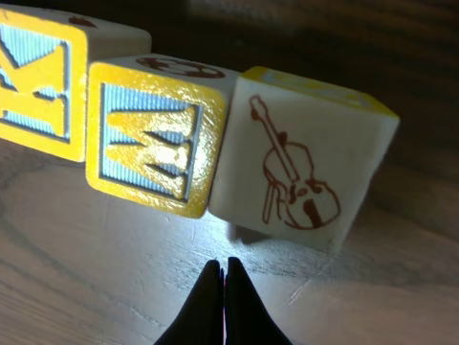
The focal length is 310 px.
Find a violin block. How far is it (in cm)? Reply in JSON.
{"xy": [311, 129], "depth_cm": 5.7}
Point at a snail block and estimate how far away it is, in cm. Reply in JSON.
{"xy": [160, 96], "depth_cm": 6.2}
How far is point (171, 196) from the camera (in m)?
0.070
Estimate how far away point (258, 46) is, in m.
0.082
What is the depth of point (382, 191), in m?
0.089
